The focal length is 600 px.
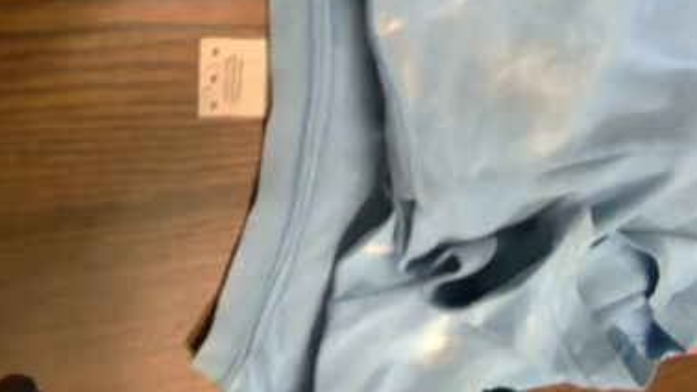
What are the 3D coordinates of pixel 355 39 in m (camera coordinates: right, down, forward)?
(0.002, -0.053, 0.206)

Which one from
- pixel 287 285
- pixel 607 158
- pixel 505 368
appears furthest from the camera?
pixel 505 368

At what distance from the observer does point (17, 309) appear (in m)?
0.20

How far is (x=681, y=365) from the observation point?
0.35 metres

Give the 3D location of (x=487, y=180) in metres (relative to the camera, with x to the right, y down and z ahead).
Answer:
(0.052, -0.006, 0.239)

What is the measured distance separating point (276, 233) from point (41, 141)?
0.09 m

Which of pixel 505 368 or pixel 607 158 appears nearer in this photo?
pixel 607 158

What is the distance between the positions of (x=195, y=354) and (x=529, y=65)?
0.17 meters

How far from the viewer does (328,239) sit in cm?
23.4

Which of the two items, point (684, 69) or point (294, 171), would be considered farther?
point (684, 69)

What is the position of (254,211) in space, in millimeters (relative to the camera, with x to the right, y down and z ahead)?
(-35, 6, 218)

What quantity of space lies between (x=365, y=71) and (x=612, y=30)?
10.1cm

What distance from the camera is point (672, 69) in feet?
0.86

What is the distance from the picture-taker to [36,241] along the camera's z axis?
19.2cm

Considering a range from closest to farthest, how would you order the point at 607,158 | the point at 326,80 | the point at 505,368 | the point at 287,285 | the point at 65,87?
1. the point at 65,87
2. the point at 326,80
3. the point at 287,285
4. the point at 607,158
5. the point at 505,368

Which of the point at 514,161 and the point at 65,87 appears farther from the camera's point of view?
the point at 514,161

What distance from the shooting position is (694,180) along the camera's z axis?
28.8 centimetres

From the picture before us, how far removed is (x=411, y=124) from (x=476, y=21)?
42 millimetres

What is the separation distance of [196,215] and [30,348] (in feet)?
0.26

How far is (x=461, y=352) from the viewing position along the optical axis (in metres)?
0.27

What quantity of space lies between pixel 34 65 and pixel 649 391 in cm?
34.5

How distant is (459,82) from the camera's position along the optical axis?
8.87 inches

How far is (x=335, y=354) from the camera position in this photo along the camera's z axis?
9.97 inches
